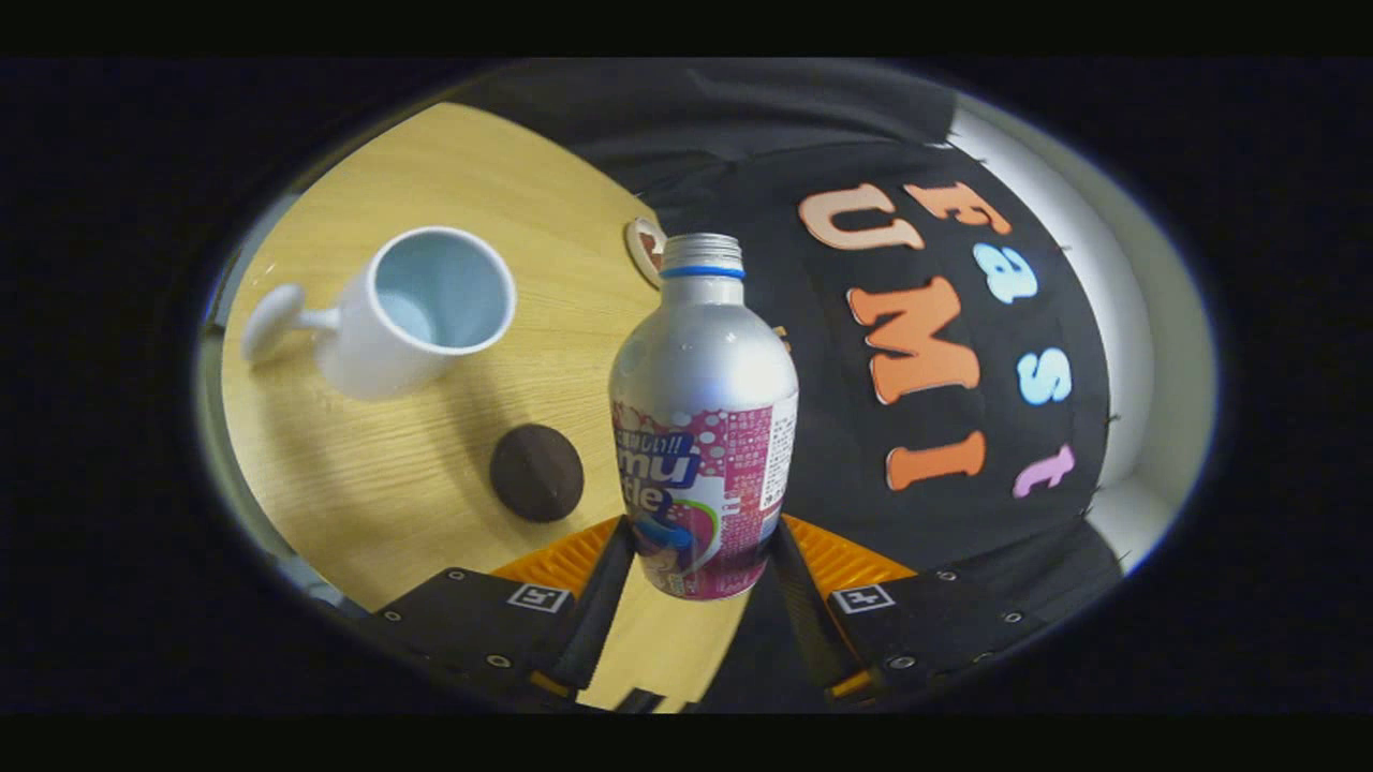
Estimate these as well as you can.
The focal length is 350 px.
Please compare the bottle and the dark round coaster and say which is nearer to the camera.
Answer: the bottle
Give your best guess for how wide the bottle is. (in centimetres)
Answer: 6.1cm
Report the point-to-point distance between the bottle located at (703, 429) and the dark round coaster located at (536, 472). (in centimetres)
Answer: 22.3cm
